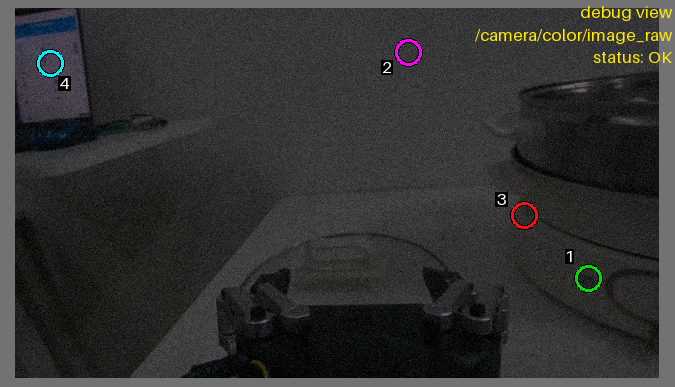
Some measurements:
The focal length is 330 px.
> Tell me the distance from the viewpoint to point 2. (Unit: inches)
around 25.6 inches
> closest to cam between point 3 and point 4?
point 3
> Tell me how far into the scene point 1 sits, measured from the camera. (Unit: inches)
around 12.3 inches
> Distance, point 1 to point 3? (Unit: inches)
around 3.8 inches
